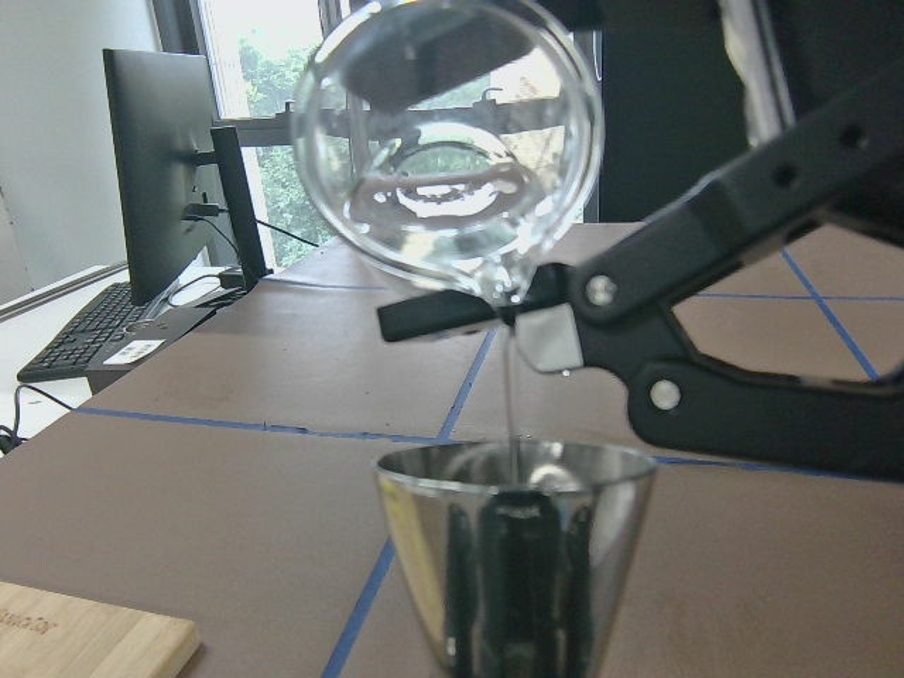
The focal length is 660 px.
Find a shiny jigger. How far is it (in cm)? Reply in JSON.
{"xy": [516, 554], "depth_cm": 13.1}
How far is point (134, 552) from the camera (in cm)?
48.0
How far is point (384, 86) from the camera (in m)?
0.139
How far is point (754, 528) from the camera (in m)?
0.462
